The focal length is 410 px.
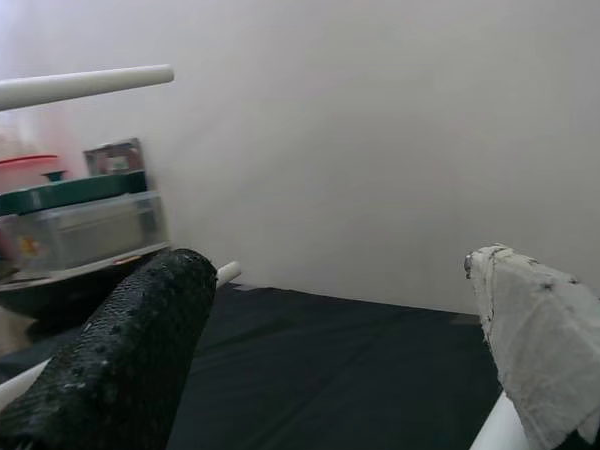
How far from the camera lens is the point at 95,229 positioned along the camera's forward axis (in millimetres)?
929

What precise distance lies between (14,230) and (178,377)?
1.065m

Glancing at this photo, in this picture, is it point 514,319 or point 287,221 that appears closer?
point 514,319

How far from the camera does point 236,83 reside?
827 mm

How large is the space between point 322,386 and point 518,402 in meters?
0.418

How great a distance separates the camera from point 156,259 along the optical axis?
8.9 centimetres

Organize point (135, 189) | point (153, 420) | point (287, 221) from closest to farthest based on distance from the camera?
1. point (153, 420)
2. point (287, 221)
3. point (135, 189)

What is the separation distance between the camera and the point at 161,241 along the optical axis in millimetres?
1062

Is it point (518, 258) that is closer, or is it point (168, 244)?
point (518, 258)

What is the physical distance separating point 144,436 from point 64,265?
966 millimetres

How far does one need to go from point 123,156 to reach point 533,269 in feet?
3.855

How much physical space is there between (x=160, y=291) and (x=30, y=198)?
0.986m

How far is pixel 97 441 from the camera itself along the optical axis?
6.2 centimetres

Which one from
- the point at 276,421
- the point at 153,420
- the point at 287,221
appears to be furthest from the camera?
the point at 287,221

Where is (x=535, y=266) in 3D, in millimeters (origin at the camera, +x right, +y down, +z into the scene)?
(48, 8, 81)

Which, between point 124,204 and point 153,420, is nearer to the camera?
point 153,420

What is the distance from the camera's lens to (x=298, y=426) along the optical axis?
40.6 cm

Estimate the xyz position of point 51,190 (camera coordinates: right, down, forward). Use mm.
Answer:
(-536, -75, 883)

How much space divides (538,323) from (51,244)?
1.009 meters

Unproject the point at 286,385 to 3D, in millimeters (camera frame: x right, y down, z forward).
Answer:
(-16, 191, 486)

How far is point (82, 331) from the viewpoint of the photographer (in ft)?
0.223

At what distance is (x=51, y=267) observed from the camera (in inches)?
35.96

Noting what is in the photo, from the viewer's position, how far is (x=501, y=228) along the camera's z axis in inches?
22.91
